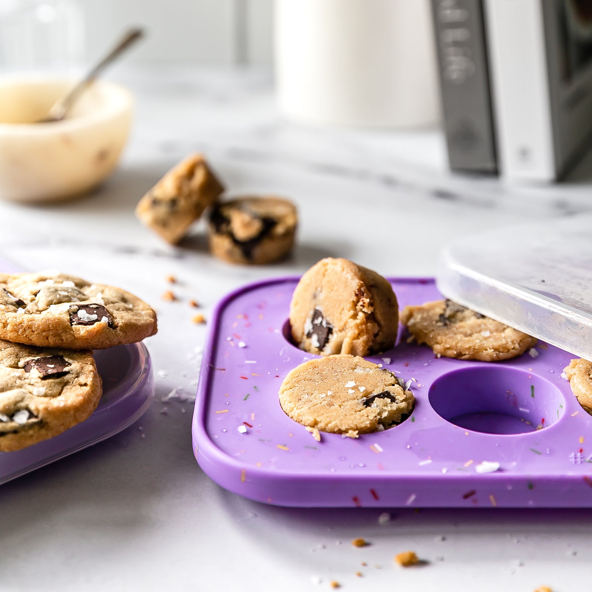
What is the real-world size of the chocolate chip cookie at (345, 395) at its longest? About 1.6 inches, I think.
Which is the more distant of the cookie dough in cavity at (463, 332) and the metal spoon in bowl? Farther: the metal spoon in bowl
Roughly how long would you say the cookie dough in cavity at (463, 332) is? It measures roughly 1.8 inches.
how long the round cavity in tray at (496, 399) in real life close to 1.7 inches
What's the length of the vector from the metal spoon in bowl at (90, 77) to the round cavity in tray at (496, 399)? Best guess: 10.6 inches.
